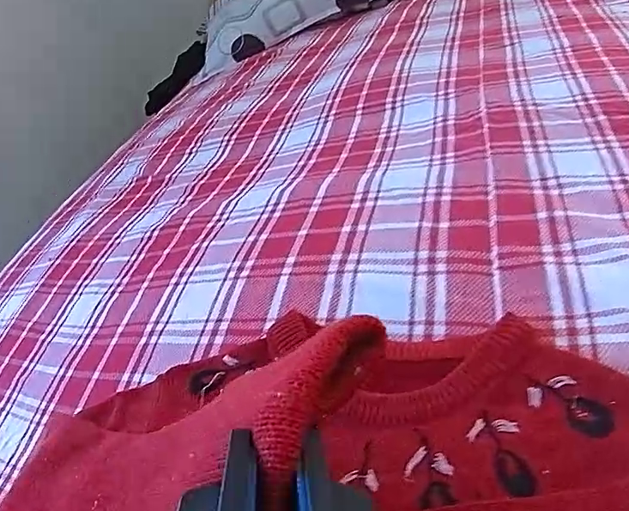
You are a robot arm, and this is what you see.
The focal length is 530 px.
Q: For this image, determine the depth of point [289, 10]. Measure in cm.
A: Around 114.0 centimeters
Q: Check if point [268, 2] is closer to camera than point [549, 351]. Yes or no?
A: No
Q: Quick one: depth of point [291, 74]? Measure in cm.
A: Around 93.2 centimeters
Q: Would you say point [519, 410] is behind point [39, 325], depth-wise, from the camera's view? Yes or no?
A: No
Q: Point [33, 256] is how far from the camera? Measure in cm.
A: Around 71.5 centimeters
